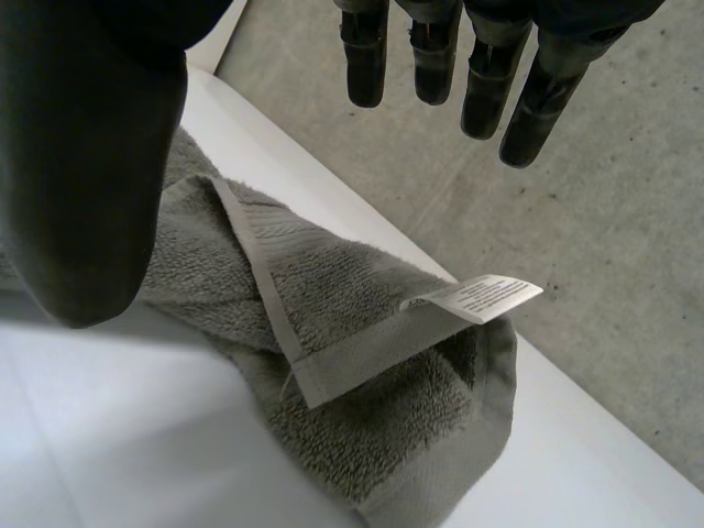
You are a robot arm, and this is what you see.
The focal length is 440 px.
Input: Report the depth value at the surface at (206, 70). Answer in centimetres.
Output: 89.0 centimetres
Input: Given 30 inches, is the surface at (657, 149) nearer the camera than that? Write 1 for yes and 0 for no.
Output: 1
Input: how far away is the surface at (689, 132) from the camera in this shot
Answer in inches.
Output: 19.0 inches
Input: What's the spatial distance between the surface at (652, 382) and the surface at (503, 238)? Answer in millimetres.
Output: 242 millimetres
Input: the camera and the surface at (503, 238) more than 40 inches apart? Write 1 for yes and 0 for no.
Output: 0
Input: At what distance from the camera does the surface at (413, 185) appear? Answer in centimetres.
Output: 66.9 centimetres
